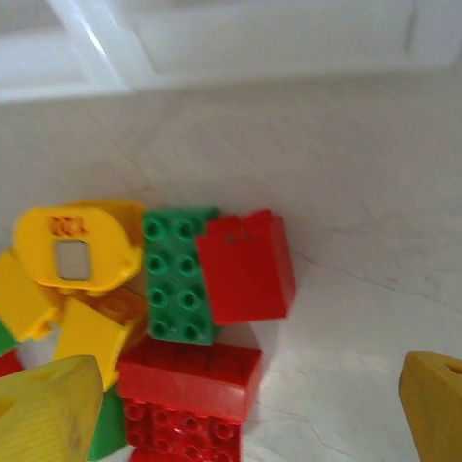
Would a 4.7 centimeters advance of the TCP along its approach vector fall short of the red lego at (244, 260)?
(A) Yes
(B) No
(A) Yes
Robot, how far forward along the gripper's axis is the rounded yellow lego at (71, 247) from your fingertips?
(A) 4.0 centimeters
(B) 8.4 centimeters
(B) 8.4 centimeters
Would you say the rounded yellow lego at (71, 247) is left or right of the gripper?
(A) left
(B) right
(A) left
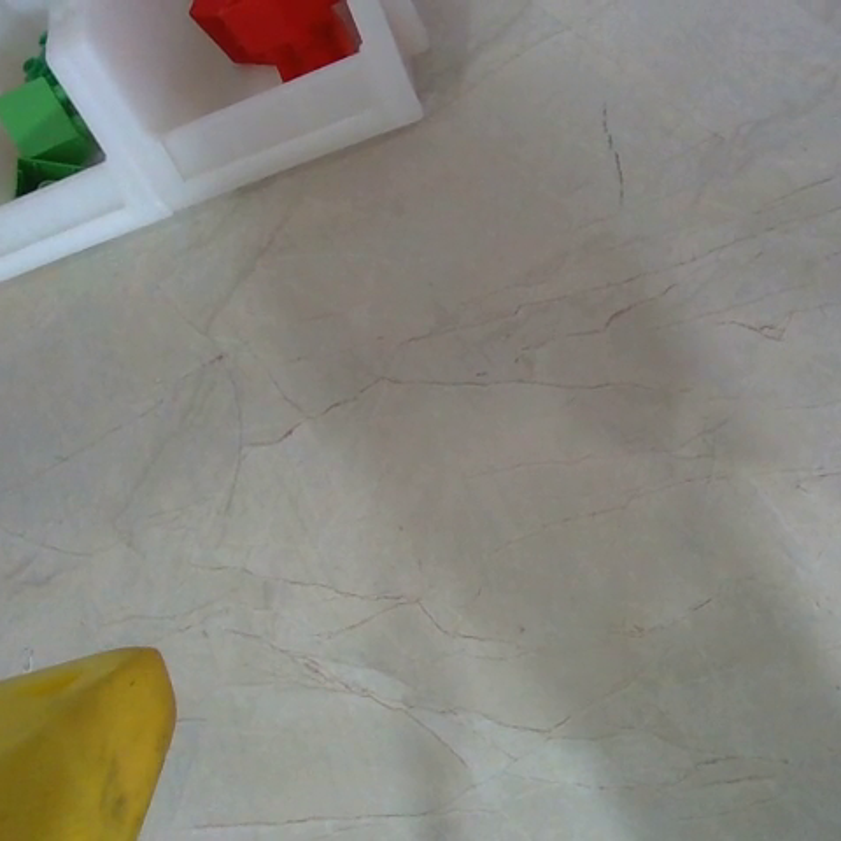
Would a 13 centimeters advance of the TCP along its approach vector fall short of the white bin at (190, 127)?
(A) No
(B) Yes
(B) Yes
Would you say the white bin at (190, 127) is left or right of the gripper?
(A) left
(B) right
(A) left
